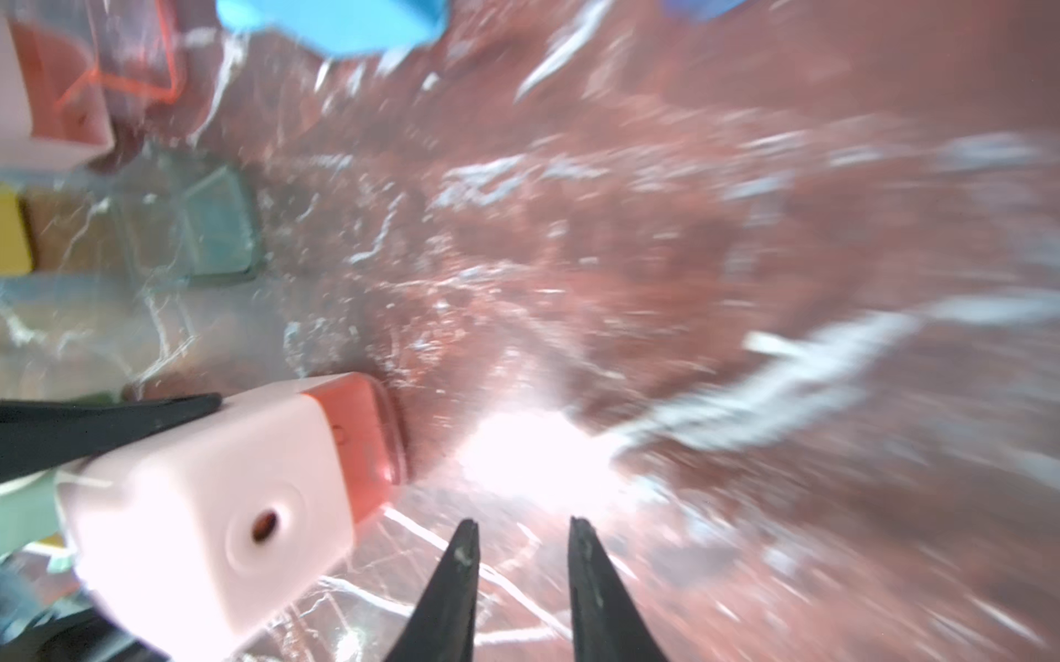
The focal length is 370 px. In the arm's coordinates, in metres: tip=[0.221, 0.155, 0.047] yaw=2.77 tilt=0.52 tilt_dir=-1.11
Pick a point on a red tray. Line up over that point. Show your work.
Red tray: at (364, 435)
Where the gripper would land: (566, 467)
Gap right in the image ≈ -0.074 m
Gap up in the image ≈ 0.005 m
Image right, in the arm's axes = (cos(yaw), sin(yaw)) = (cos(2.77), sin(2.77)) = (-0.932, 0.363)
Image up, in the arm's axes = (-sin(yaw), cos(yaw)) = (-0.363, -0.932)
Move = gap right * image right + gap up * image up = -0.074 * (-0.932, 0.363) + 0.005 * (-0.363, -0.932) = (0.067, -0.032) m
Goal = tip + move = (0.221, 0.155) + (0.067, -0.032) = (0.288, 0.123) m
Length of the move = sqrt(0.067^2 + (-0.032)^2) = 0.074 m
Already lined up (within 0.02 m)? 0.074 >= 0.02, so no
